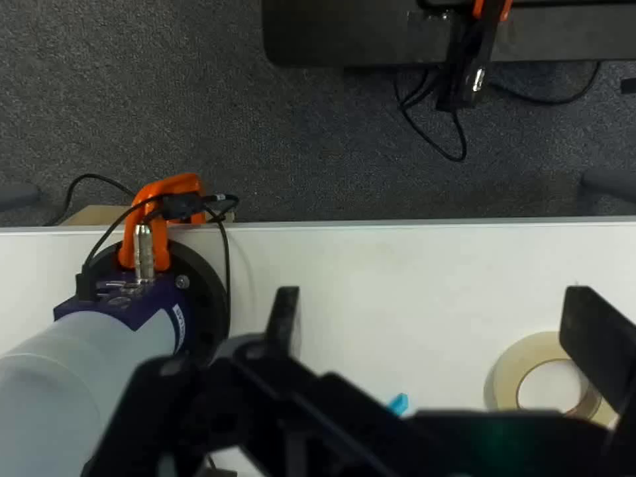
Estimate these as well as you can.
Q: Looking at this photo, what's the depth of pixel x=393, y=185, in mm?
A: The camera is 1236 millimetres from pixel x=393, y=185.
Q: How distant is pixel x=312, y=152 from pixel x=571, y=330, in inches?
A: It's about 44.2 inches.
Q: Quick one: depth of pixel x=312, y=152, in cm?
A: The depth is 124.1 centimetres.
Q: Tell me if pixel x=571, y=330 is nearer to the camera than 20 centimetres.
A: yes
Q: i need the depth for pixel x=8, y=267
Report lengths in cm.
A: The depth is 53.6 centimetres.
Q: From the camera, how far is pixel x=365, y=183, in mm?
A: Depth: 1244 millimetres.
